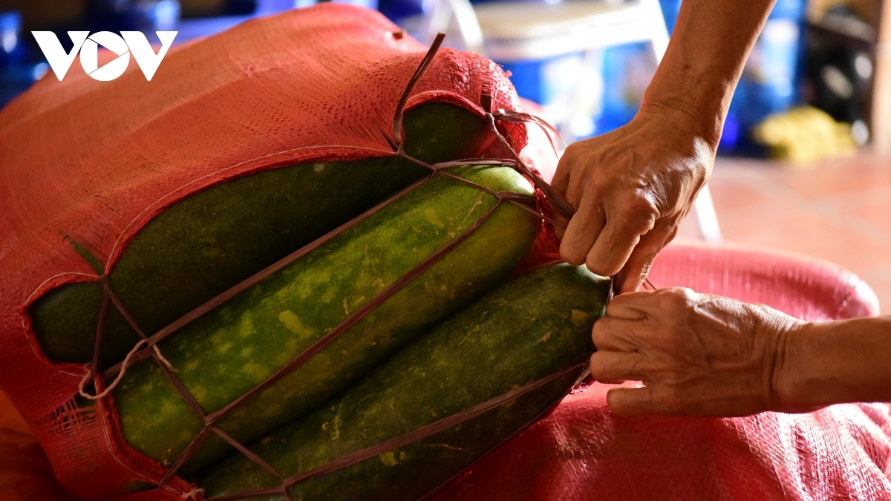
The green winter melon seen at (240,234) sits 78.9 centimetres from the camera.
